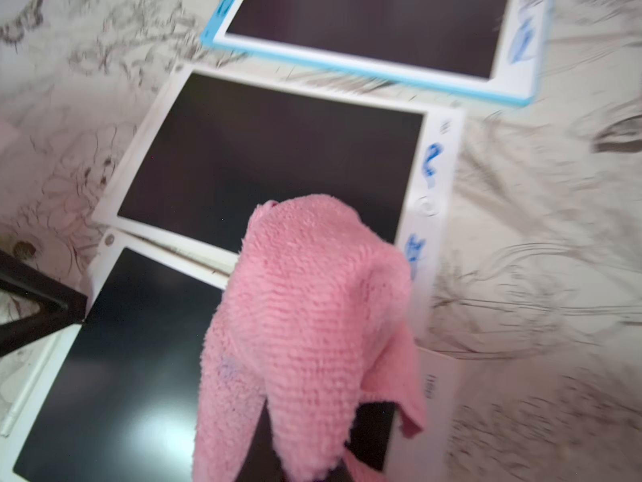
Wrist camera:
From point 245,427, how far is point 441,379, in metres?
0.119 metres
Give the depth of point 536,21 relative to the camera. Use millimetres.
239 millimetres
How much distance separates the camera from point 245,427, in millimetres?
93 millimetres
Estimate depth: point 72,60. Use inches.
10.4 inches
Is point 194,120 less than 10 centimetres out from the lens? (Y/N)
N
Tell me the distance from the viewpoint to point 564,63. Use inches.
8.9 inches
